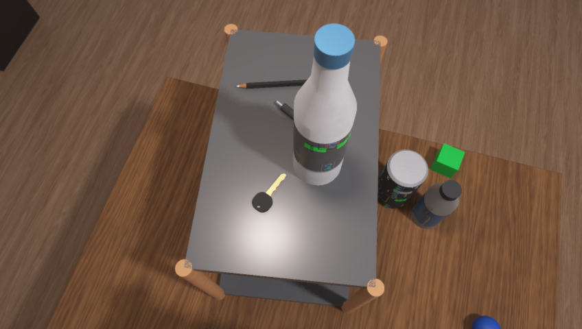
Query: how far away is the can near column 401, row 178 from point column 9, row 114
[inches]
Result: 61.5 inches.
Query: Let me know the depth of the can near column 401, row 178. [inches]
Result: 26.3 inches.
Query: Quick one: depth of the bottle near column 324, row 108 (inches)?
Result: 14.5 inches.
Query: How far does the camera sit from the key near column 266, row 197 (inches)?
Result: 19.9 inches.
